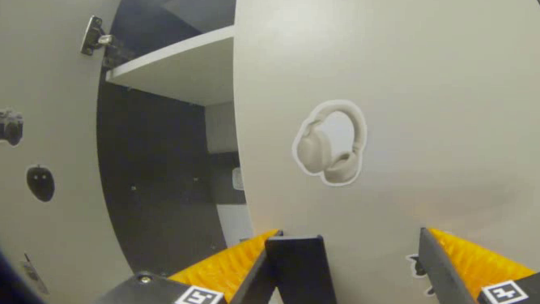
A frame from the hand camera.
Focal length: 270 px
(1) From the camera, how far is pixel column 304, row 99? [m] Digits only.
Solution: 0.153
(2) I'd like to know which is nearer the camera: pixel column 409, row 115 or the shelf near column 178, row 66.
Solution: pixel column 409, row 115
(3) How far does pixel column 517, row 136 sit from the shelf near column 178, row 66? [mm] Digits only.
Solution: 344
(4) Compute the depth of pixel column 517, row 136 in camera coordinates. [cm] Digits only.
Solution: 10.5
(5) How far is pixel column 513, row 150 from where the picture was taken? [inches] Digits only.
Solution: 4.2
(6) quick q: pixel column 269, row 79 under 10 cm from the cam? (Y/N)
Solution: N.
